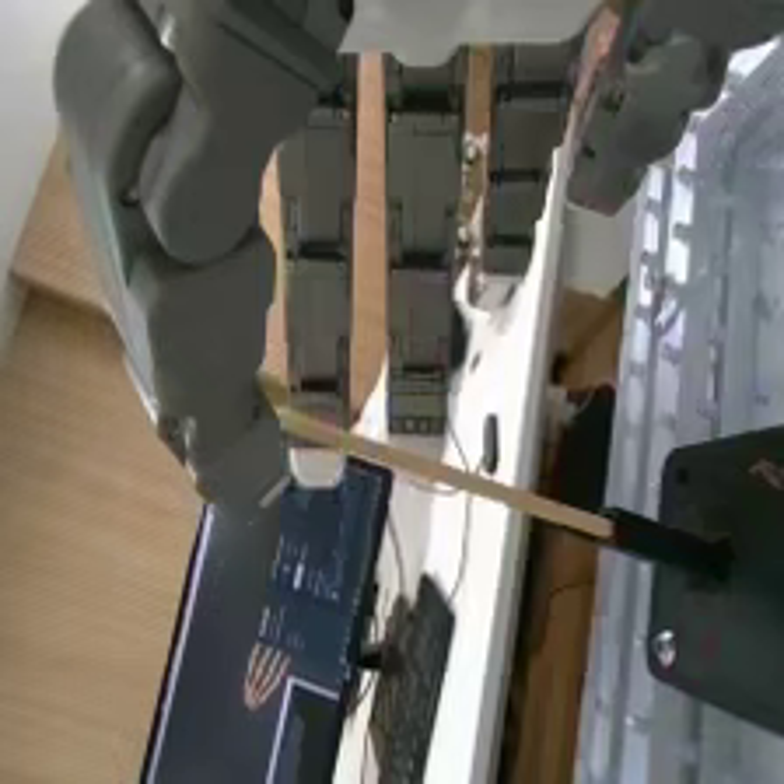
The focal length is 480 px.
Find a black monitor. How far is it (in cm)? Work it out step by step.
Location: (274, 607)
Endpoints: (184, 606), (358, 647)
Size in the image = sqrt((358 - 184)^2 + (647 - 606)^2) = 179 px
True size: about 31.5 cm
Distance = focal length * true size / size in the image = 480 * 31.5 / 179 = 84.5 cm
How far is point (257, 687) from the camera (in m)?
0.833
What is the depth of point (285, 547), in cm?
86.0
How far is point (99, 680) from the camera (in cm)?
228.2
